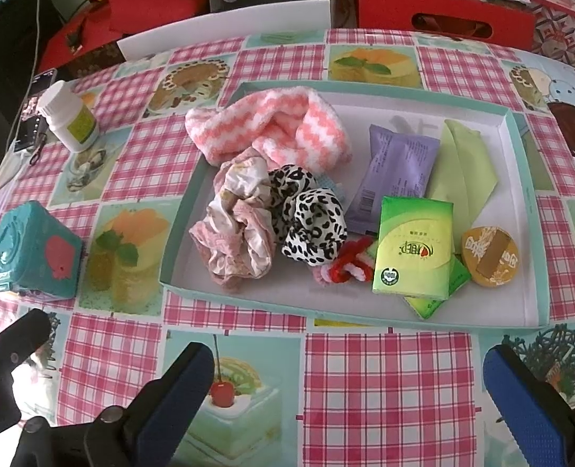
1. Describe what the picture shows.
A white tray with a pale green rim holds scrunchies, a fuzzy pink-and-white cloth and several small packets on a table with a pink checkered, fruit-patterned covering, with gripper fingers visible at the bottom.
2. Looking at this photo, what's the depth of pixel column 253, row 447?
It's about 193 millimetres away.
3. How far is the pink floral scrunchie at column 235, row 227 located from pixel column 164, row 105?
That's roughly 273 millimetres.
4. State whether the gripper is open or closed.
The gripper is open.
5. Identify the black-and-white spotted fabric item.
A scrunchie
